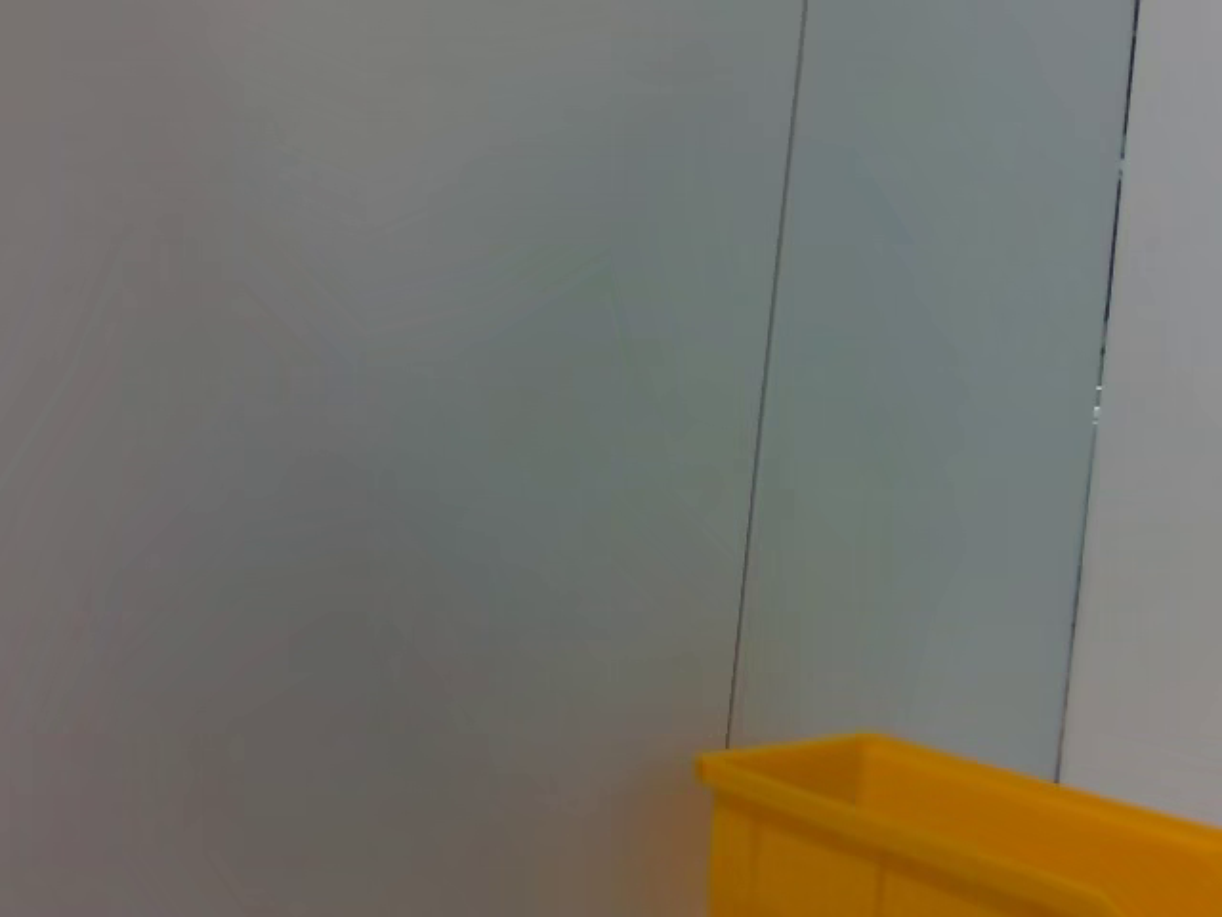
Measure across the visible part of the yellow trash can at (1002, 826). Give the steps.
Physical size ~ 20.5 cm
Edges: (715, 826), (1201, 826)
Size in pixels = 1201 - 715 = 486 px
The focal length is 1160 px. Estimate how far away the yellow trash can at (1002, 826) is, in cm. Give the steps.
Depth = focal length * physical size / size in pixels = 1160 * 20.5 / 486 = 48.9 cm
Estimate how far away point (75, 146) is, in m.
0.37
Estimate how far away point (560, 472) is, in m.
0.52
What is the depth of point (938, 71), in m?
0.70
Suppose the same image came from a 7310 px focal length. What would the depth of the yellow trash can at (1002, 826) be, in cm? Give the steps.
Depth = focal length * physical size / size in pixels = 7310 * 20.5 / 486 = 308.3 cm
